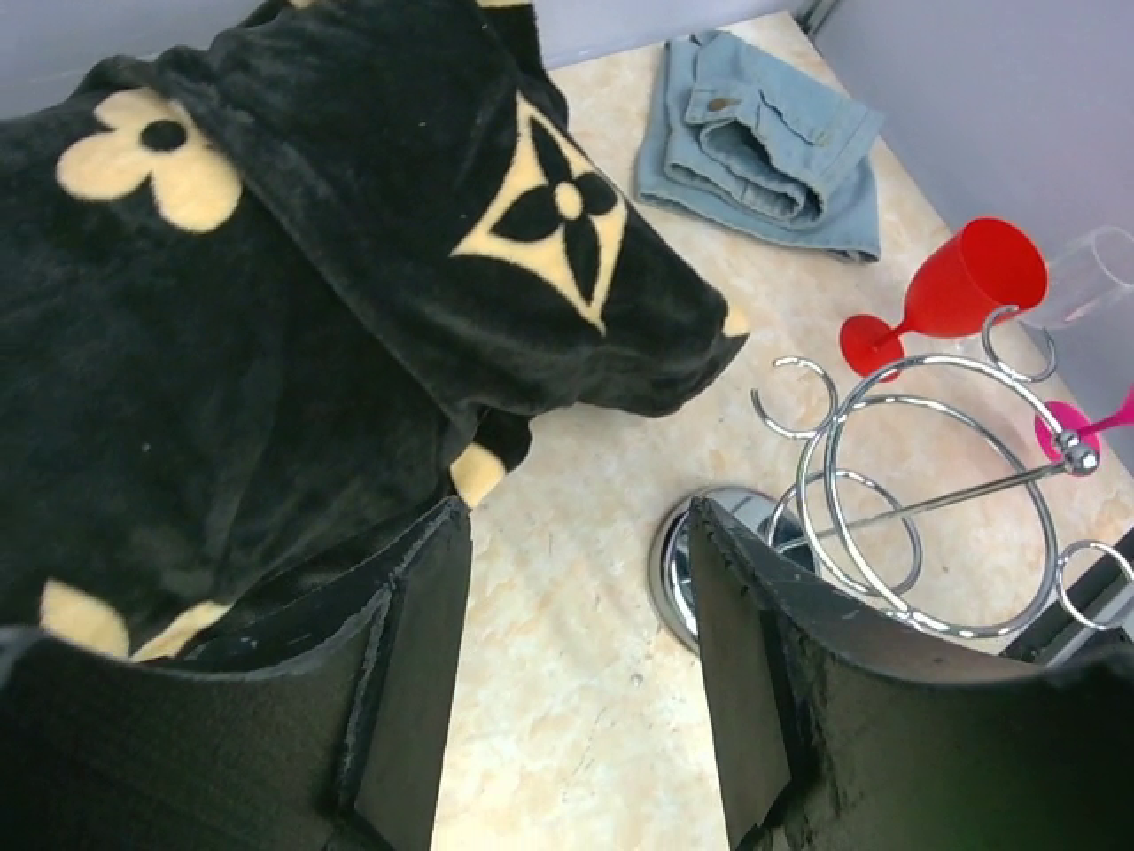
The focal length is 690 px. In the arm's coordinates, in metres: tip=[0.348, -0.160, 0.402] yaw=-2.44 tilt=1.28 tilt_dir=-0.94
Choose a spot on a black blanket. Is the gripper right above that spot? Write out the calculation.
Black blanket: pixel (266, 302)
Going straight down, the gripper lands at: (456, 658)
Gap right in the picture ≈ -0.116 m
Gap up in the picture ≈ 0.144 m
Picture right, in the arm's axes = (cos(yaw), sin(yaw)) = (cos(-2.44), sin(-2.44)) = (-0.764, -0.645)
Picture up, in the arm's axes = (-sin(yaw), cos(yaw)) = (0.645, -0.764)
Move = gap right · picture right + gap up · picture up = -0.116 · (-0.764, -0.645) + 0.144 · (0.645, -0.764) = (0.182, -0.035) m
Goal = tip + move = (0.348, -0.160) + (0.182, -0.035) = (0.530, -0.195) m
Distance to move = √(0.182² + (-0.035)²) = 0.185 m
Lined up (within 0.02 m)? 0.185 ≥ 0.02, so no
